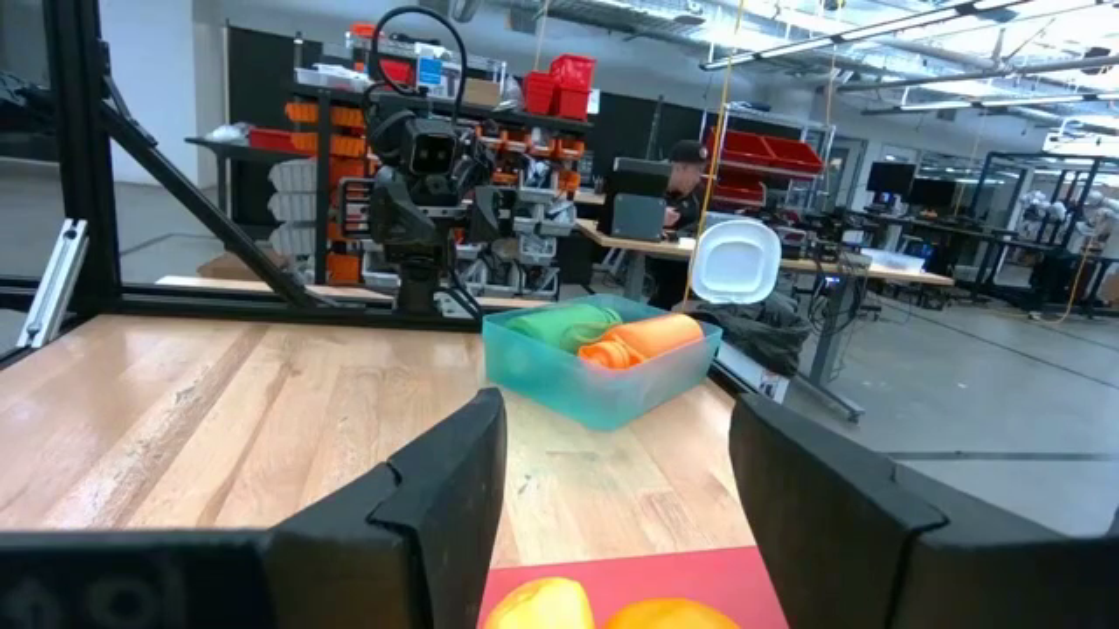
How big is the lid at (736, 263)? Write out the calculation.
Physical size ≈ 33.8 cm
Endpoints: (736, 221), (736, 303)
Size in the image = 303 - 221 = 82 px
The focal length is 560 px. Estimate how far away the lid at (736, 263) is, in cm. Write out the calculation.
Distance = focal length · physical size / size in the image = 560 · 33.8 / 82 = 230.8 cm
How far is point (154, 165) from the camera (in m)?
0.61
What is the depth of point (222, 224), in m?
0.65
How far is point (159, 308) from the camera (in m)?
0.65
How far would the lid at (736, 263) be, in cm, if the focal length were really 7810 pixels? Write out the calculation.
Distance = focal length · physical size / size in the image = 7810 · 33.8 / 82 = 3219.2 cm
